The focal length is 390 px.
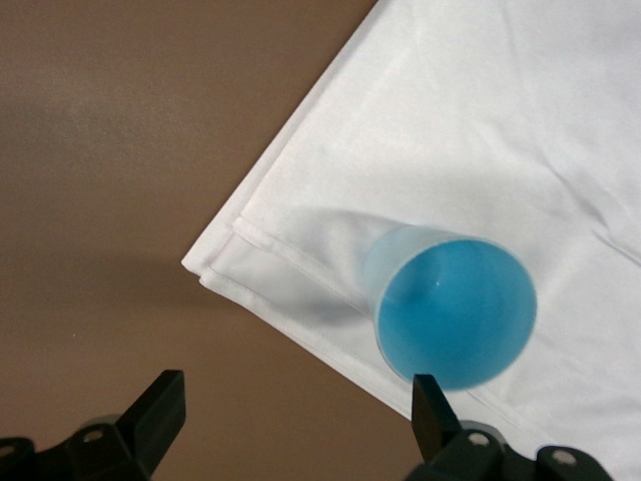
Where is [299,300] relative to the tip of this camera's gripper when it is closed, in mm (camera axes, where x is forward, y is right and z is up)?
(88, -5, 26)

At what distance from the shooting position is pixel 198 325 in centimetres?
25.6

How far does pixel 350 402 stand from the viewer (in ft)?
0.910

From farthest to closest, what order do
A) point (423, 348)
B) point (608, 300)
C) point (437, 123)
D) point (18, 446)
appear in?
point (608, 300), point (437, 123), point (423, 348), point (18, 446)

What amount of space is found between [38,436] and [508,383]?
1.088 ft

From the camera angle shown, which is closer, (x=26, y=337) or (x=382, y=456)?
(x=26, y=337)

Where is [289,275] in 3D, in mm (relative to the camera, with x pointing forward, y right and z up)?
(248, -21, -19)

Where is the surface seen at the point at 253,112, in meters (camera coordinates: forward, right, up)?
(0.231, -0.042, 0.079)

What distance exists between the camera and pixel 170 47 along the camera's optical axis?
0.721ft

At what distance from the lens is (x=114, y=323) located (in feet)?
0.824

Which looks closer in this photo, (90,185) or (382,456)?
(90,185)

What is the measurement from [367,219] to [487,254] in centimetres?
7.7

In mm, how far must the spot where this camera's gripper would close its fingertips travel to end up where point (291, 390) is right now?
115

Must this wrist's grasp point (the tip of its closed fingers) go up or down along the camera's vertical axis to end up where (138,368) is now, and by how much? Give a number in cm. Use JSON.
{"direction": "down", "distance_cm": 2.1}

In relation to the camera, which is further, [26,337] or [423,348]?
[26,337]

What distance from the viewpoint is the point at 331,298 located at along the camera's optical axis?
0.254 meters

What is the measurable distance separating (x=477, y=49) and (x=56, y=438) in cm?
37.4

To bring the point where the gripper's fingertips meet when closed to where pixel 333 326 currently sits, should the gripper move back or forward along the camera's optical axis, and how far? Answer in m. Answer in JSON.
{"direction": "forward", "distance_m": 0.094}

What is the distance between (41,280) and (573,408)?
38.3 cm

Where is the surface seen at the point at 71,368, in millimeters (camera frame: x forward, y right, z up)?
(255, -167, -82)

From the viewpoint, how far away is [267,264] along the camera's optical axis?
0.244 m

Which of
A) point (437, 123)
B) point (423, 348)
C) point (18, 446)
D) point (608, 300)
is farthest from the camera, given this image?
point (608, 300)

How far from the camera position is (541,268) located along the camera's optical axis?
0.266 m

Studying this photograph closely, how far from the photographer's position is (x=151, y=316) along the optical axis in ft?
0.827

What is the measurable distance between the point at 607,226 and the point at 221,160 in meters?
0.260

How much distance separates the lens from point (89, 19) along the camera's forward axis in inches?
8.41

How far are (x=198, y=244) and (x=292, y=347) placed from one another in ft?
0.306
